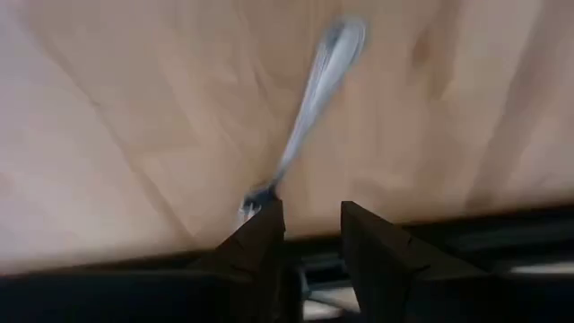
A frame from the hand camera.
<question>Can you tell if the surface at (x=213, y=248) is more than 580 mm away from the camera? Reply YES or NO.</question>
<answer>NO.</answer>
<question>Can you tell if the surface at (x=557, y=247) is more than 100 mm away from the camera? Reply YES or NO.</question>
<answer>YES.</answer>
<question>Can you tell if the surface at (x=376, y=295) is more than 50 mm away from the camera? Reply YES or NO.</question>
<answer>YES.</answer>
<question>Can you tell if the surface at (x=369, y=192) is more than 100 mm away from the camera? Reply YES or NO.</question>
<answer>YES.</answer>
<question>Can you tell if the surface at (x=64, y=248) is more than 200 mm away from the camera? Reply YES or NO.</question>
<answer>YES.</answer>
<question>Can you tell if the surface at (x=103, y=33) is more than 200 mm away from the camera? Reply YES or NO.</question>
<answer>NO.</answer>
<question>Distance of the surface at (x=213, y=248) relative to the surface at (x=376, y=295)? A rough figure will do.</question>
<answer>Around 198 mm.</answer>
